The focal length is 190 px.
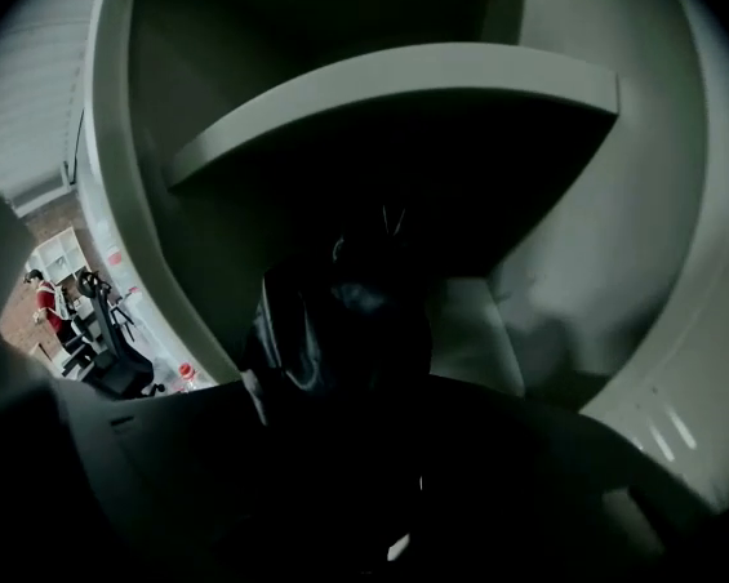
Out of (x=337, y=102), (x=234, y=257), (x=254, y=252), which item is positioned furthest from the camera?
(x=254, y=252)

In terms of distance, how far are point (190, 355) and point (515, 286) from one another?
29.5 cm

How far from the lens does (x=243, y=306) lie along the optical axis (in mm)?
174

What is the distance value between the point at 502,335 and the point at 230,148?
0.902 feet

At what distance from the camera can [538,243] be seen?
0.118m

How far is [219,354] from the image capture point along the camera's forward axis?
0.144 m

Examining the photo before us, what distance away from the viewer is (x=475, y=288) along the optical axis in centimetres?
24.5

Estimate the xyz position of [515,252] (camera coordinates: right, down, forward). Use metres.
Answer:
(0.147, -0.037, 0.160)

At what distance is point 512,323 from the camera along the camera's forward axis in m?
0.164

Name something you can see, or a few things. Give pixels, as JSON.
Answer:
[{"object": "umbrella", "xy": [339, 326]}]

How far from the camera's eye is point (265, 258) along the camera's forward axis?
0.674ft

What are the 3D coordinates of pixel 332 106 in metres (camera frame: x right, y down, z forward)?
(-0.015, -0.089, 0.071)

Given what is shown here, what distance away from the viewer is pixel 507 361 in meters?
0.152

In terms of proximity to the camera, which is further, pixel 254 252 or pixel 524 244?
pixel 254 252

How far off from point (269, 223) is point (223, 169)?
0.263 ft

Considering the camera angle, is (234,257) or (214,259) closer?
(214,259)

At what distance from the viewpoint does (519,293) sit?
154 millimetres

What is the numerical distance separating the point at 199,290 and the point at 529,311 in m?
0.268
